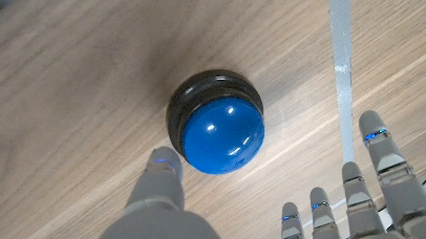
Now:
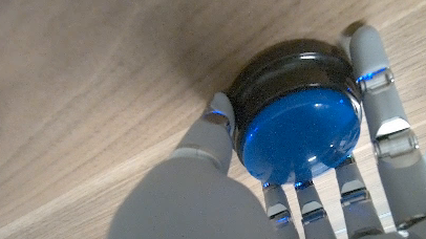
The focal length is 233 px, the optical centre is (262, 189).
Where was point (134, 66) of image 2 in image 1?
[112, 108]
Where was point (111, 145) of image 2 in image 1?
[97, 167]
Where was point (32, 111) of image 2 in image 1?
[40, 147]
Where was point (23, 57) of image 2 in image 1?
[39, 110]
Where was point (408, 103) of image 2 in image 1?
[310, 109]
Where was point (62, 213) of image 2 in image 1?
[55, 235]
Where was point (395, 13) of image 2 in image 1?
[274, 56]
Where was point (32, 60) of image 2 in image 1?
[44, 112]
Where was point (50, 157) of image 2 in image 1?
[50, 183]
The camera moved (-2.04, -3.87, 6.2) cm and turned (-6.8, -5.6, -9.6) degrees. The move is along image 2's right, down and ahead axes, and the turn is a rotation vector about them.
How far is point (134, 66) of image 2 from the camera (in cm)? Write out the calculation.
In image 1: (112, 108)
Lens distortion: small, but non-square pixels can throw off triangulation
Estimated depth ~ 11.4 cm
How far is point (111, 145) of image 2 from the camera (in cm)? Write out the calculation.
In image 1: (97, 167)
Lens distortion: small
With the camera's turn undone = (97, 167) rotated by (6.8, 5.6, 9.6) degrees = (133, 116)
Shift in y = 116 - 145 = -29 px
Pixels from centre = 116 - 189 = -73 px
Depth = (focal length * move down - pixels from centre * move ahead) / shift = (233 * (-3.87) - (-73) * 6.2) / (-29) = (-901.71 - (-452.6)) / (-29) = -449.11 / (-29) = 15.5 cm
